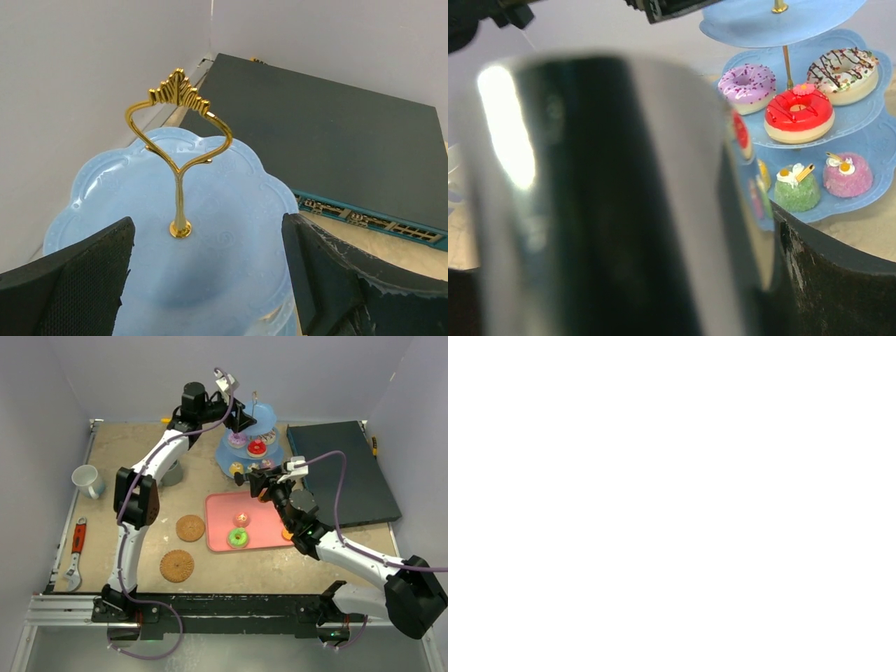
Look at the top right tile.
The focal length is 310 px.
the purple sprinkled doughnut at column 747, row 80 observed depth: 13.6 in
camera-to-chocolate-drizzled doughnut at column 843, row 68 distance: 11.9 in
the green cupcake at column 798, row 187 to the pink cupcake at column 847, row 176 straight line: 2.2 in
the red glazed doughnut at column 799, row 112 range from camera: 11.1 in
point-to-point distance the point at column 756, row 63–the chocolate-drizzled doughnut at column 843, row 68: 4.5 in
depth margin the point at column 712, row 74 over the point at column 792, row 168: 10.6 in
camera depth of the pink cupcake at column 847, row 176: 12.8 in
